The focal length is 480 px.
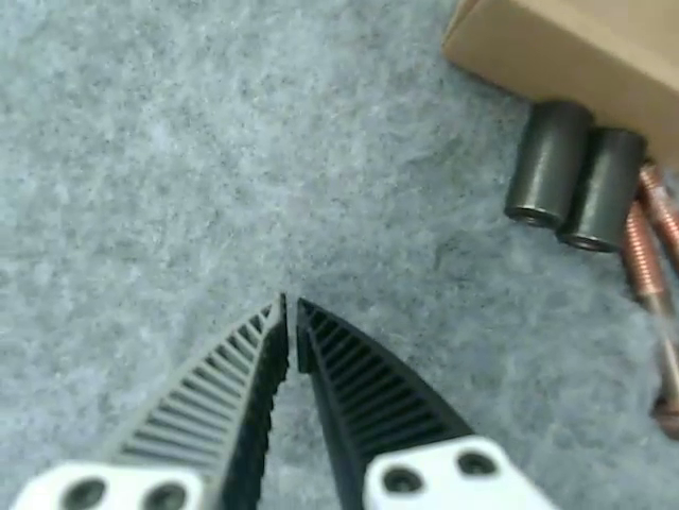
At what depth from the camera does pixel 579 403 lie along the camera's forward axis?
15.1 centimetres

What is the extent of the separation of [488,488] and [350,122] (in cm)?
11.0

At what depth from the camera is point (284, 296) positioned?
0.429 feet

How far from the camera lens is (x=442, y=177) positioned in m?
0.151

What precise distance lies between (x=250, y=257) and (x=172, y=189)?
0.031 metres

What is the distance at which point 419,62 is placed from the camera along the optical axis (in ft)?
0.500

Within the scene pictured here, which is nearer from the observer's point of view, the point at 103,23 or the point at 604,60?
the point at 604,60

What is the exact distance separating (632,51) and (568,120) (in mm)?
29

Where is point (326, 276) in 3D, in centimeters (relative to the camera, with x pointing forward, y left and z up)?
(14.6, 0.4, -0.6)

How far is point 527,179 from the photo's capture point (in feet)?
0.465

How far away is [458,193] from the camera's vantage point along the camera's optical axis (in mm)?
151

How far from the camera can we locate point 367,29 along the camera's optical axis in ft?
0.497

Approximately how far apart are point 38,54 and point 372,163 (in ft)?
0.343

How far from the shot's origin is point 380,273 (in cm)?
14.7

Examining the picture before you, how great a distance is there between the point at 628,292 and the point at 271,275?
11.4 centimetres

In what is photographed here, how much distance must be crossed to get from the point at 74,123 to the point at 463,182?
118 millimetres

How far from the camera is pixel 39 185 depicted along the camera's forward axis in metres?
0.140

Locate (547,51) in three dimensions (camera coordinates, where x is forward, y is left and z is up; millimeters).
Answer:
(125, -54, 53)

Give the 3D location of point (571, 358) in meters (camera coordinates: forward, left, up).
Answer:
(0.152, -0.073, -0.032)

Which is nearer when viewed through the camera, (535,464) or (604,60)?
(604,60)

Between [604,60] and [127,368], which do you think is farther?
[127,368]
